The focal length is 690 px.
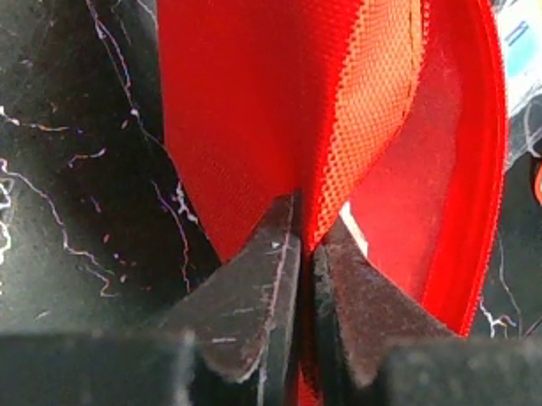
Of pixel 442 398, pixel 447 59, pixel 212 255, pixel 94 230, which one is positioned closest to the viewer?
pixel 442 398

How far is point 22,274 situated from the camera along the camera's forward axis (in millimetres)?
230

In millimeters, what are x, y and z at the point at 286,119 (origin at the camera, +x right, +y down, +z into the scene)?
(3, -16, 128)

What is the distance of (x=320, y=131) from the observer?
11.5 cm

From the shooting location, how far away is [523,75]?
33.9cm

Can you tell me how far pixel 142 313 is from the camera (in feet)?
0.851

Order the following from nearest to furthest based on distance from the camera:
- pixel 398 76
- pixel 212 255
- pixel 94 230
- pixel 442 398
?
pixel 442 398, pixel 398 76, pixel 94 230, pixel 212 255

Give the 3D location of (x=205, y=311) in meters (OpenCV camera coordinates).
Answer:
(-0.008, 0.013, 0.089)

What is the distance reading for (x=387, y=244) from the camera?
0.201 m

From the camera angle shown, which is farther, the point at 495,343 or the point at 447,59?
the point at 447,59

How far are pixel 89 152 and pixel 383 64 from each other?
14.4cm

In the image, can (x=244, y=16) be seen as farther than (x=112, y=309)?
No

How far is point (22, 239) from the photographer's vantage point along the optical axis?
0.748ft

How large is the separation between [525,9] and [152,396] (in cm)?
34.7

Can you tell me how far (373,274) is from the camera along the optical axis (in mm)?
102

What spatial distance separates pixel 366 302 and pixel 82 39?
167 millimetres

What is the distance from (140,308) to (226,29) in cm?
14.1

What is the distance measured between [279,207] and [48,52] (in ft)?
0.394

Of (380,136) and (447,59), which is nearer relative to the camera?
(380,136)

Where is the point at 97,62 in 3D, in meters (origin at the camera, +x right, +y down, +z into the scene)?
(-0.057, -0.047, 0.229)

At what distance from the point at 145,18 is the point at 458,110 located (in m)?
0.117

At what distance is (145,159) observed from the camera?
9.72 inches

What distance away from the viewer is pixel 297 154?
0.415 feet
